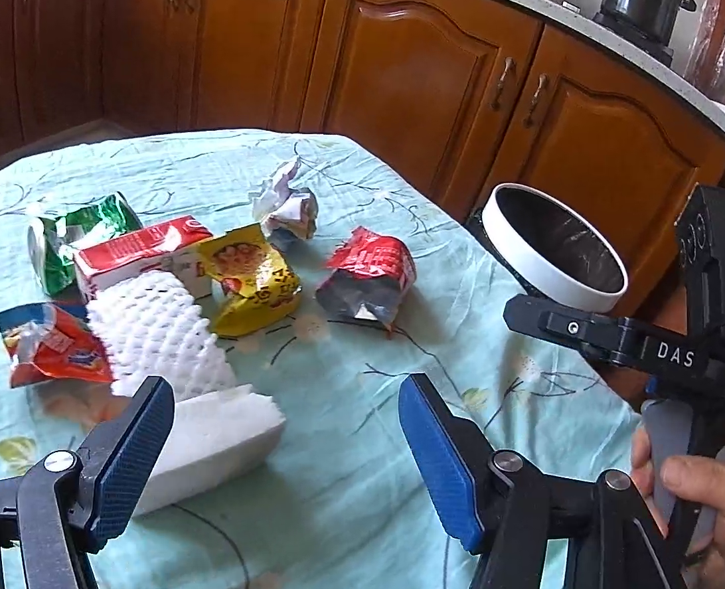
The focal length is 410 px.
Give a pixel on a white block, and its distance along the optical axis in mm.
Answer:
(216, 439), 147 mm

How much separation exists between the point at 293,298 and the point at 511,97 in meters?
0.66

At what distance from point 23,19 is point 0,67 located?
17.5 cm

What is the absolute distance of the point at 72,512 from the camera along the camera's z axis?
0.06 meters

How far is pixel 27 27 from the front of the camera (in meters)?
0.75

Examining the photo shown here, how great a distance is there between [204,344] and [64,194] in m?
0.25

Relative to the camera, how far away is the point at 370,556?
17.3cm

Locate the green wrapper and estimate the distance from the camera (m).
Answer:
[70, 240], 0.225 m

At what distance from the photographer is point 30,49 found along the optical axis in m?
0.81

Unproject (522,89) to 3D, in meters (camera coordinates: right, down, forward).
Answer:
(0.323, -0.376, 0.669)

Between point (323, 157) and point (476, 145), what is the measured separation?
0.45 m

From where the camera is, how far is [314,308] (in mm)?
284

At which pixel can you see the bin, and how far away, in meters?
(555, 253), 0.537 meters

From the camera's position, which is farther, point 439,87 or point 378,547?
point 439,87

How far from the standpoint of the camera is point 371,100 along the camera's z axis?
82.1cm

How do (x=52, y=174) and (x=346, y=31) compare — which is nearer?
(x=52, y=174)

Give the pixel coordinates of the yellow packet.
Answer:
[251, 279]

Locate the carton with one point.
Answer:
(143,253)

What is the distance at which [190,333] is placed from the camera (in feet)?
0.56

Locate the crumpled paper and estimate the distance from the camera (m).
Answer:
(285,200), 0.283 m

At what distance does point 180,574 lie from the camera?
5.38 inches

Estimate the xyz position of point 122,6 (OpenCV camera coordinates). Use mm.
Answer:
(-746, -967, 933)

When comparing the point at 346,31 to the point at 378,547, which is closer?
the point at 378,547
